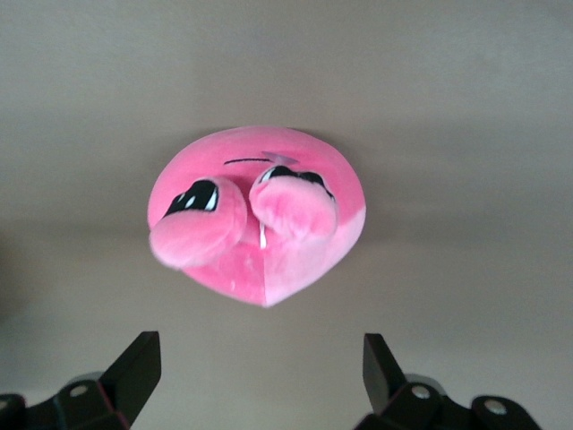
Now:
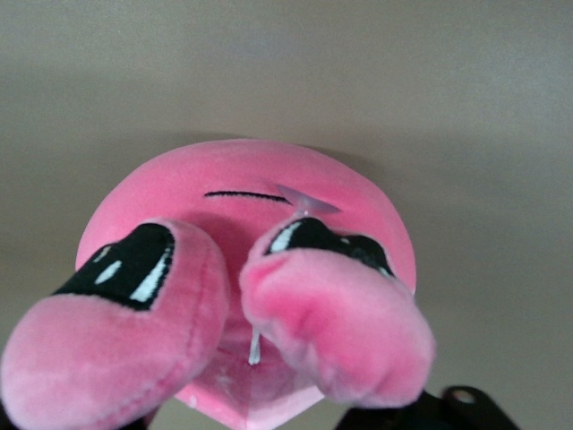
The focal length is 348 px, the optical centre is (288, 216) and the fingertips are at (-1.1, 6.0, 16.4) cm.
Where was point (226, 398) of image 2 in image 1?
[252, 274]
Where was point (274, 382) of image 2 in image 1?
[276, 258]
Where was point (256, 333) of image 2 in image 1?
[262, 227]
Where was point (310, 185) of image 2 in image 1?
[283, 150]
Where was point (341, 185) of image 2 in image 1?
[302, 148]
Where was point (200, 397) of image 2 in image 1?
[236, 280]
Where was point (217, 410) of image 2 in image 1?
[247, 286]
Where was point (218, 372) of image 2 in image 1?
[245, 258]
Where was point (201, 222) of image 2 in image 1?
[226, 177]
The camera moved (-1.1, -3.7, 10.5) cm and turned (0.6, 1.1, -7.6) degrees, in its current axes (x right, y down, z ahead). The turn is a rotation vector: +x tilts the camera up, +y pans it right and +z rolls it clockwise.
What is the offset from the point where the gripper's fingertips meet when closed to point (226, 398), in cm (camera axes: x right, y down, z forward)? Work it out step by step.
Match in image 1: (252, 274)
Lens distortion: small
With the camera's turn undone = (252, 274) rotated by (-0.6, -1.1, 7.6) degrees = (238, 272)
Disparity in y = 272 − 398 = -126 px
Pixels from centre = 272 − 216 = 56 px
Depth = (focal length × move down − pixels from centre × move ahead) ÷ disparity = (348 × (-3.7) − 56 × 10.5) ÷ (-126) = (-1287.6 − 588) ÷ (-126) = -1875.6 ÷ (-126) = 14.9 cm
Right of the camera = (x − centre x) × depth ÷ focal length = (226 − 288) × 14.9 ÷ 348 = -2.7 cm
Down from the camera = (y − centre y) × depth ÷ focal length = (398 − 216) × 14.9 ÷ 348 = 7.8 cm
Offset = (right, down, depth) − fingertips = (-2.7, 7.8, 14.9) − (-1.1, 6.0, 16.4) = (-1.6, 1.8, -1.5) cm
Between the fingers? maybe
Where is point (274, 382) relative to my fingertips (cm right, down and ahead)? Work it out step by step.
Match in image 1: (276, 258)
Lens distortion: small
With the camera's turn undone = (276, 258) rotated by (-0.6, -1.1, 7.6) degrees = (264, 259)
Disparity in y = 259 − 382 = -123 px
Pixels from centre = 259 − 216 = 43 px
Depth = (focal length × move down − pixels from centre × move ahead) ÷ disparity = (348 × (-3.7) − 43 × 10.5) ÷ (-123) = (-1287.6 − 451.5) ÷ (-123) = -1739.1 ÷ (-123) = 14.1 cm
Right of the camera = (x − centre x) × depth ÷ focal length = (274 − 288) × 14.1 ÷ 348 = -0.6 cm
Down from the camera = (y − centre y) × depth ÷ focal length = (382 − 216) × 14.1 ÷ 348 = 6.7 cm
Offset = (right, down, depth) − fingertips = (-0.6, 6.7, 14.1) − (-1.1, 6.0, 16.4) = (0.5, 0.7, -2.3) cm
Between the fingers? yes
